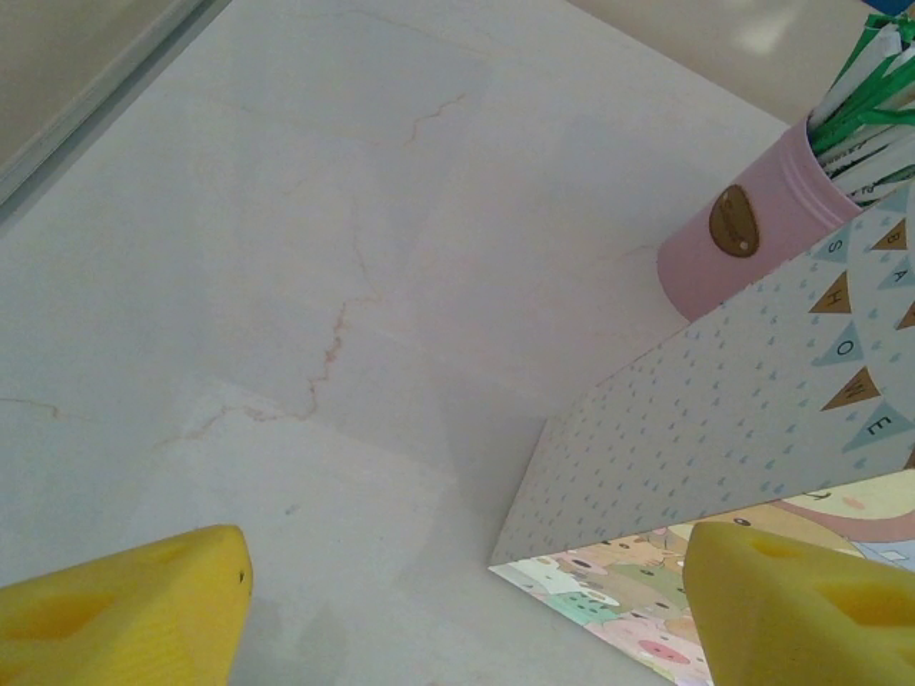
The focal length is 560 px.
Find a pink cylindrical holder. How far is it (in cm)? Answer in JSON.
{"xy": [782, 203], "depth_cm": 36.9}
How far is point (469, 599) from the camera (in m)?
0.320
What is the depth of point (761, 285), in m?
0.224
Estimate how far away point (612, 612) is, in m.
0.291
